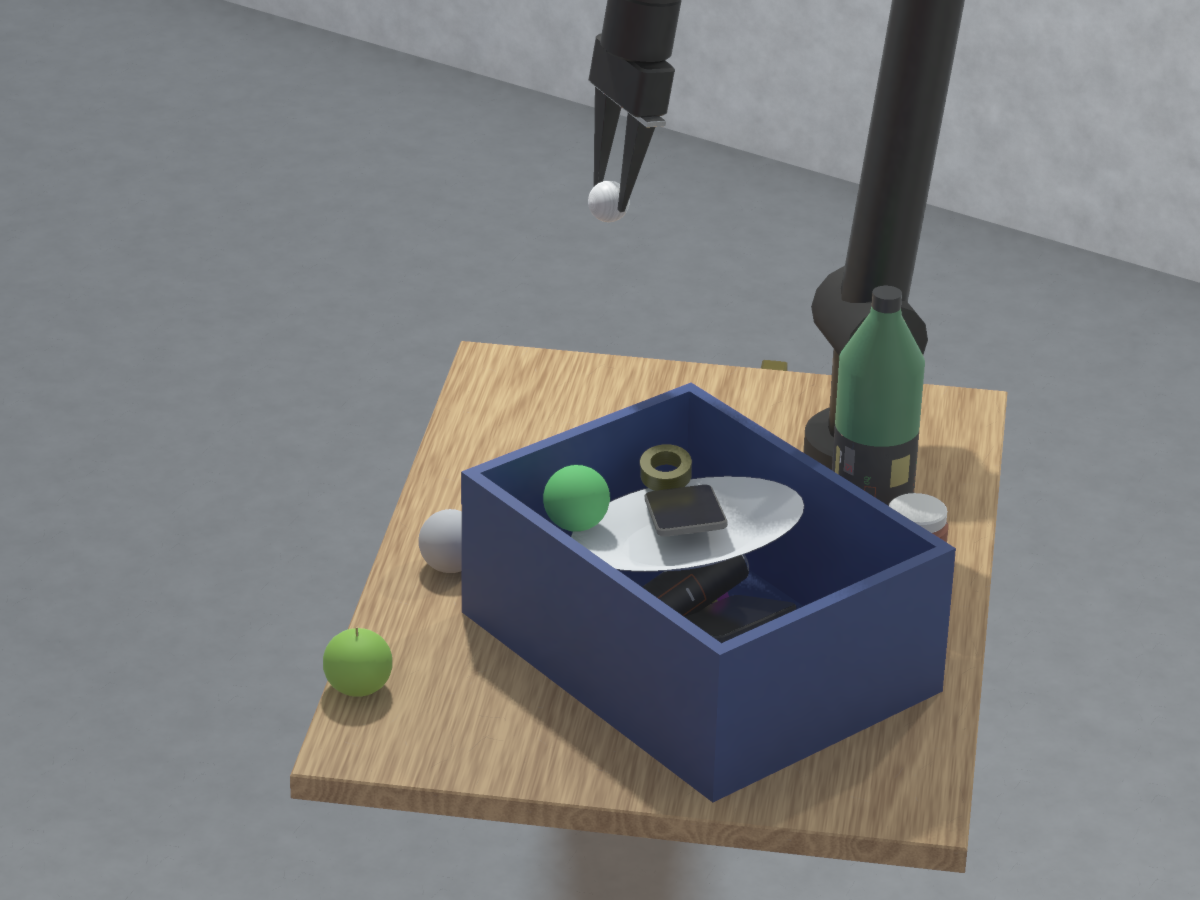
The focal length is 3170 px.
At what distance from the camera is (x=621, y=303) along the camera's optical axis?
576.9 centimetres

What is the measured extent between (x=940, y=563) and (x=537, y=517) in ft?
1.29

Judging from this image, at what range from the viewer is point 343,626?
4.87m

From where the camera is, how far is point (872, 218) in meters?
3.36

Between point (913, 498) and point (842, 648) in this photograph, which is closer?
point (842, 648)

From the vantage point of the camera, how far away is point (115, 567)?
196.63 inches

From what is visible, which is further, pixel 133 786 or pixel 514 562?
pixel 133 786

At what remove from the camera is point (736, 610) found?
3164 millimetres

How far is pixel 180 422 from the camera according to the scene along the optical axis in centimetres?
537.8

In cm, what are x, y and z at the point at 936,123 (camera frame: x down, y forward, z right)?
(-34.1, 331.5, 35.1)

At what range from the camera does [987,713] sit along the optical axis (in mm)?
4705

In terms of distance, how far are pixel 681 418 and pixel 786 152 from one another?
2999mm

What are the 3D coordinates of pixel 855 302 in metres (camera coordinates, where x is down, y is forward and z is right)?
(-0.159, 3.412, 0.275)

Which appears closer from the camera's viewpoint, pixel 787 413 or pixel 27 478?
pixel 787 413

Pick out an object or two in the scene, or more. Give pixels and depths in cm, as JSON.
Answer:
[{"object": "bottle", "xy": [879, 402], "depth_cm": 323.7}]

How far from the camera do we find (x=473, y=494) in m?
3.17

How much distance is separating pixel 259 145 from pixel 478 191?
18.83 inches

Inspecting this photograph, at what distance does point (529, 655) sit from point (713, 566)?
20.7cm
